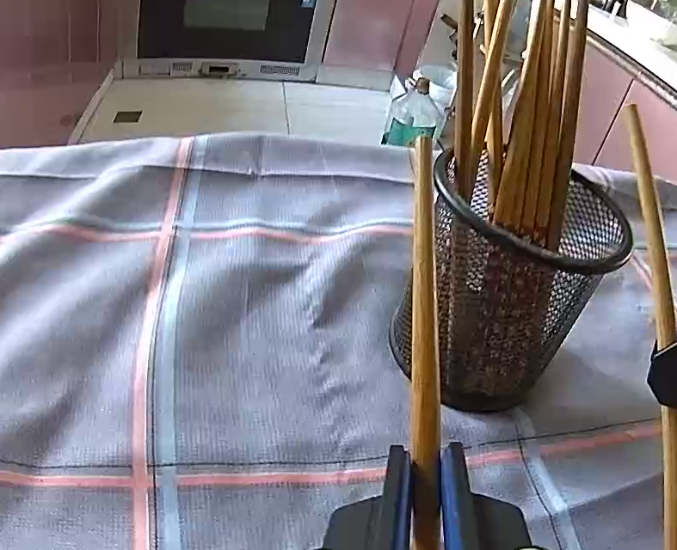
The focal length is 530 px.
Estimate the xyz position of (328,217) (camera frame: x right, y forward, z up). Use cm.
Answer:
(-0.7, 33.0, 3.6)

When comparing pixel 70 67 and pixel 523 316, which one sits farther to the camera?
pixel 70 67

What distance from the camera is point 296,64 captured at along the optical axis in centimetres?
223.1

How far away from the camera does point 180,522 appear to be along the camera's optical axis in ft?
0.582

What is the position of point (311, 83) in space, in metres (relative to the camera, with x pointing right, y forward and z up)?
(-0.140, 2.294, 0.866)

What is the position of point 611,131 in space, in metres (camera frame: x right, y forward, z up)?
(0.529, 0.927, 0.299)

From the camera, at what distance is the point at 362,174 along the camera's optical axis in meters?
0.369

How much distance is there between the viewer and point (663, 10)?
4.018ft

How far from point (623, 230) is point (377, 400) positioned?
0.439 ft

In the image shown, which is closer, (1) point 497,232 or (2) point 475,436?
(1) point 497,232

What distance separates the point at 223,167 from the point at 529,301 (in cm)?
22.8

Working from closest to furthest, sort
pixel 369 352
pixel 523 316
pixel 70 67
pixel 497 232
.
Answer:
pixel 497 232 < pixel 523 316 < pixel 369 352 < pixel 70 67

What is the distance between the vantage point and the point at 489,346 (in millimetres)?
214

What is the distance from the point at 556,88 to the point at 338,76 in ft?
7.333

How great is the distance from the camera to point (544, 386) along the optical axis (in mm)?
254

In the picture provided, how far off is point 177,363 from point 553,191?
190 millimetres

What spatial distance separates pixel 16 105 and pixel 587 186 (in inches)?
50.03

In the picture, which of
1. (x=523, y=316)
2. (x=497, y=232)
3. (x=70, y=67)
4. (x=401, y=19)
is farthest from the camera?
(x=401, y=19)

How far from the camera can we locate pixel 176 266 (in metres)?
0.274

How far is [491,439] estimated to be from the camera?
0.741 feet

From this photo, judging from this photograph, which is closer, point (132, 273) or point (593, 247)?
point (593, 247)

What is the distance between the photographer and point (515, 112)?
0.226 m

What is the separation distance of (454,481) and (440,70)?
2057mm
